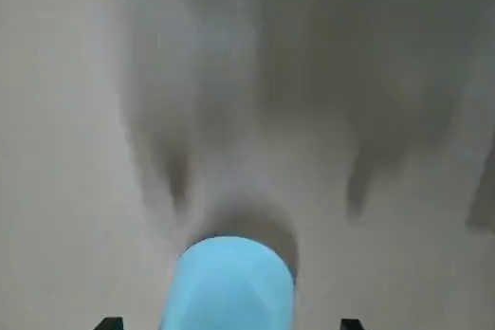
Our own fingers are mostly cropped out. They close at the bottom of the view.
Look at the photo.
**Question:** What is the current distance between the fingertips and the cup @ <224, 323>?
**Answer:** 0.5 centimeters.

